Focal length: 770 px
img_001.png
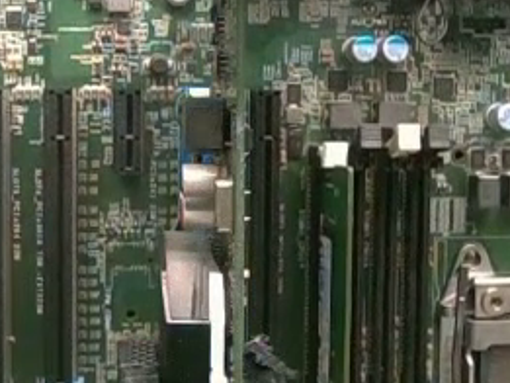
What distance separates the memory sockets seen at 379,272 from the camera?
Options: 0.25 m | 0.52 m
0.25 m
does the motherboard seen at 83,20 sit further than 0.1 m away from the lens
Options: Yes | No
Yes
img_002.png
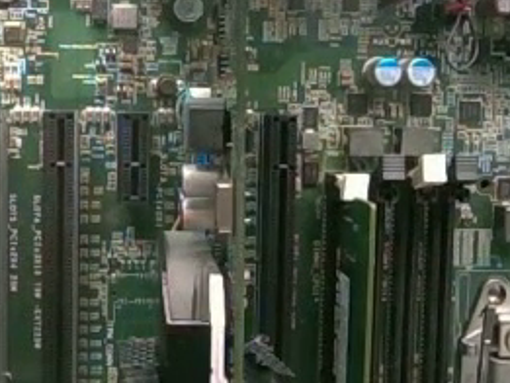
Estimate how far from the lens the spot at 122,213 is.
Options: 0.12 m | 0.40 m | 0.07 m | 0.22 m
0.22 m
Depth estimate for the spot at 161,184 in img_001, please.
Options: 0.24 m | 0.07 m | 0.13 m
0.24 m
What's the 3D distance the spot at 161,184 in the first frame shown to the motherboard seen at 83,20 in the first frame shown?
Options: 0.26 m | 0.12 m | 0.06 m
0.06 m
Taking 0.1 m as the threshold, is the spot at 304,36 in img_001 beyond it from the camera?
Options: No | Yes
Yes
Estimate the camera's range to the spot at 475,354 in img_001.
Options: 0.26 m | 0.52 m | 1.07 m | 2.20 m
0.26 m
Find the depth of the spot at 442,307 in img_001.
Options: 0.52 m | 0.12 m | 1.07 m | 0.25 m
0.25 m
